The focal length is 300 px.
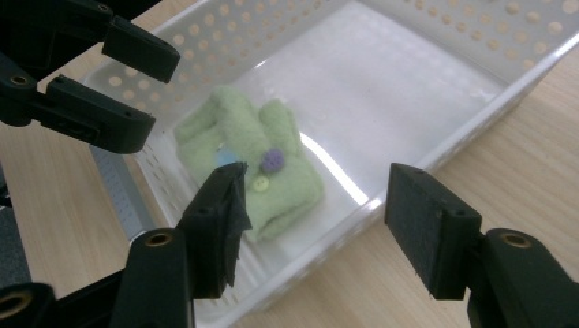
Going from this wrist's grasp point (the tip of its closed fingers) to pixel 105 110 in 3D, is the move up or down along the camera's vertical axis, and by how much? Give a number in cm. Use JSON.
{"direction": "up", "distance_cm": 2.9}

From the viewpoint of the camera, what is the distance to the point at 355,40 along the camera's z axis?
0.285 m

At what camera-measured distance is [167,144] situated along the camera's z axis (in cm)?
27.8

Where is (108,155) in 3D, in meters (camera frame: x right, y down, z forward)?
(-0.112, -0.006, 0.183)

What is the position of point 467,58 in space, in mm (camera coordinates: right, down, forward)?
(152, -91, 250)

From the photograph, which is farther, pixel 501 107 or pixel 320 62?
pixel 320 62

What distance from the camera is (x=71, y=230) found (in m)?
0.263

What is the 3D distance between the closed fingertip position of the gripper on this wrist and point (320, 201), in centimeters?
11.6

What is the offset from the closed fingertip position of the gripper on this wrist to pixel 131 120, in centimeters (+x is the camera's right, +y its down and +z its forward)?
(-7.3, -2.6, 0.8)

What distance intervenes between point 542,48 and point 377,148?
5.06 inches

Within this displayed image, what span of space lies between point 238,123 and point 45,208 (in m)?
0.223

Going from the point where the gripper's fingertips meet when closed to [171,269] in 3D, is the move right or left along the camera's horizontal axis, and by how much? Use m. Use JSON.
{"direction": "left", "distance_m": 0.032}

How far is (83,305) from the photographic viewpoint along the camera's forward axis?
58mm

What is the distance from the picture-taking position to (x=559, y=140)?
20.7 centimetres

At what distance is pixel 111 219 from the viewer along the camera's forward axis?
0.259 meters

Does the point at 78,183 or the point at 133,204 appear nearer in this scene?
the point at 133,204

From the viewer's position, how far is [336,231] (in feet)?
0.441

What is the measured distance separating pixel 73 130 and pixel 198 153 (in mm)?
99

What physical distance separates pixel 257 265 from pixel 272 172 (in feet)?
0.230

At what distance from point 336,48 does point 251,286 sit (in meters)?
0.225

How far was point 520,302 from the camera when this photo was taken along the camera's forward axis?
4.9 cm

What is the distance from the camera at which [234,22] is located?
25.9cm

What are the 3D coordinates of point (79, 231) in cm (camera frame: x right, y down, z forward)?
(-18.5, 5.9, 26.1)

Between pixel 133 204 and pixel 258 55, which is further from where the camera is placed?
pixel 258 55

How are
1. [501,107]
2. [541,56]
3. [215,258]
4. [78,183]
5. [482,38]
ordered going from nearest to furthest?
1. [215,258]
2. [501,107]
3. [541,56]
4. [482,38]
5. [78,183]

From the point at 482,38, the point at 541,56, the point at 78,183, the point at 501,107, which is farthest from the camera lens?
the point at 78,183

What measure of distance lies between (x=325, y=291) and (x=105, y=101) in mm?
169
